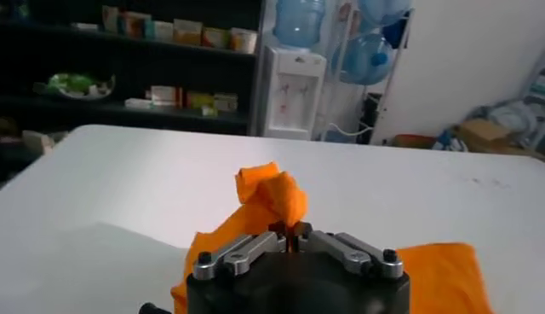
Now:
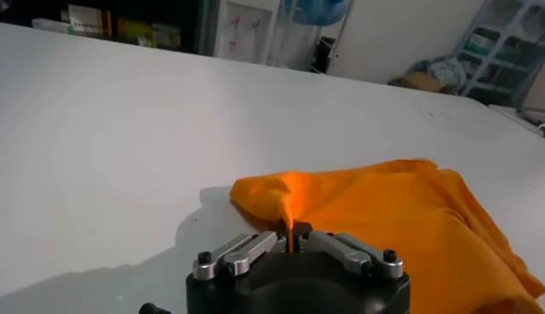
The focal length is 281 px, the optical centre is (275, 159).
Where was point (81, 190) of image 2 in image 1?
[156, 271]
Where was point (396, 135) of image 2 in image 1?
[433, 208]
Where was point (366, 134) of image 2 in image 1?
[401, 209]
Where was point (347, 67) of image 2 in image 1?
[397, 119]
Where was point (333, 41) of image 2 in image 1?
[380, 96]
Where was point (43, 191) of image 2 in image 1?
[131, 271]
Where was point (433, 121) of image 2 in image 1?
[478, 189]
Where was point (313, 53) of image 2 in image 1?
[361, 108]
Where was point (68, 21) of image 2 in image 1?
[150, 98]
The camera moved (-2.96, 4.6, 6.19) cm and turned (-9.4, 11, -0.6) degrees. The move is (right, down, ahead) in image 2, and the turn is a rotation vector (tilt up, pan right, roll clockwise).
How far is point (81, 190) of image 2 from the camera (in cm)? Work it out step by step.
In image 1: (156, 271)
Lens distortion: small
With the camera's turn undone = (156, 271) rotated by (9.4, -11, 0.6) degrees = (93, 228)
Shift in y = 228 - 190 = 38 px
Pixels from centre = 228 - 159 = 69 px
Depth = (focal length · move down - pixels from centre · move ahead) / shift = (281 · 4.6 - 69 · 6.19) / 38 = (1292.6 - 427.11) / 38 = 865.49 / 38 = 22.8 cm
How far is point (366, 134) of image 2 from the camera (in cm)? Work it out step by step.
In image 1: (401, 209)
Lens distortion: small
With the camera's turn undone = (401, 209) rotated by (9.4, -11, 0.6) degrees = (339, 162)
Shift in y = 162 - 134 = 28 px
Pixels from centre = 162 - 159 = 3 px
Depth = (focal length · move down - pixels from centre · move ahead) / shift = (281 · 4.6 - 3 · 6.19) / 28 = (1292.6 - 18.57) / 28 = 1274.03 / 28 = 45.5 cm
